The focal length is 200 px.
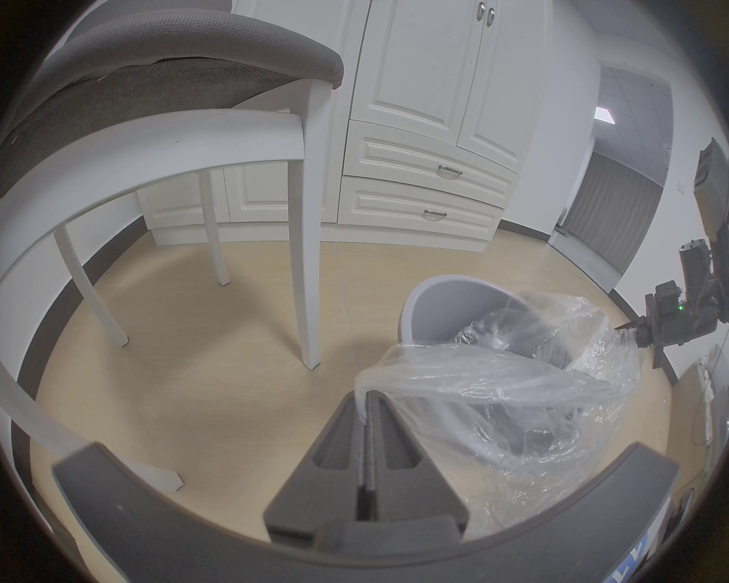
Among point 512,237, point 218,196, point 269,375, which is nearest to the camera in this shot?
point 269,375

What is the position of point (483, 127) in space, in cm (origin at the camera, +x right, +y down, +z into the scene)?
(45.4, -62.6, 53.3)

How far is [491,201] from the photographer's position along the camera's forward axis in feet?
2.452

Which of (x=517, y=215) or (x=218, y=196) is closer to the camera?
(x=218, y=196)

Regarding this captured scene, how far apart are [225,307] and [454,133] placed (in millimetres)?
917

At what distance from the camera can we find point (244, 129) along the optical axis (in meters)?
0.093

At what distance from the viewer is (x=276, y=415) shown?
0.916ft

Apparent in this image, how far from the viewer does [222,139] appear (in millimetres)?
85

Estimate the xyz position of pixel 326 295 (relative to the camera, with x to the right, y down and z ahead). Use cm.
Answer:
(-10.1, 0.8, 53.2)

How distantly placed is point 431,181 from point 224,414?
889 millimetres

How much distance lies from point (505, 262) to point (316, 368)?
43.08 inches

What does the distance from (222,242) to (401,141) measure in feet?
2.472

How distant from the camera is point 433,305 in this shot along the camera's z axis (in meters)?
0.237

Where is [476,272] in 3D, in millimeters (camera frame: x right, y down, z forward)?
(488, -86, 777)

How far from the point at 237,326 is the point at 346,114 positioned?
0.667m

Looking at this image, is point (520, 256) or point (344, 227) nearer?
point (344, 227)

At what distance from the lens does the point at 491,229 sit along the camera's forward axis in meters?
0.857

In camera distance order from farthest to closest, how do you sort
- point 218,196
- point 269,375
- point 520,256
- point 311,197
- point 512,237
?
point 512,237 → point 520,256 → point 218,196 → point 269,375 → point 311,197

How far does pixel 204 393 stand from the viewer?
27.1 cm

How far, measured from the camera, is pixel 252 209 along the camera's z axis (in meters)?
0.611

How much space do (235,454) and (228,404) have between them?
87mm

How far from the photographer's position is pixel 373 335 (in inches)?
17.69

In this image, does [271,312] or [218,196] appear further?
[218,196]
